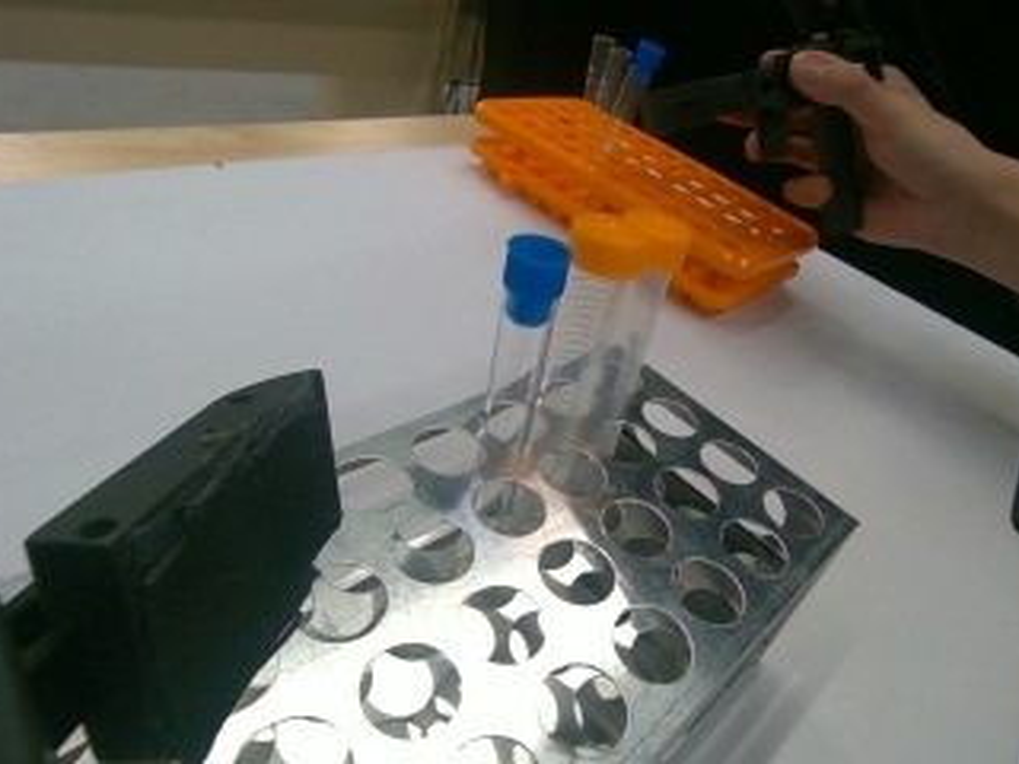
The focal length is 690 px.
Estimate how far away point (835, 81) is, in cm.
36.2
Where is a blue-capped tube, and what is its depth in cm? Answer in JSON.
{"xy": [539, 262], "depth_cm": 16.5}
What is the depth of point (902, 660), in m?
0.27
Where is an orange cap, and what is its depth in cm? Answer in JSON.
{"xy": [609, 243], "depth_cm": 17.9}
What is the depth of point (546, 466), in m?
0.19
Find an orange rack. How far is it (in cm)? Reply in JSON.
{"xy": [581, 163], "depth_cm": 46.1}
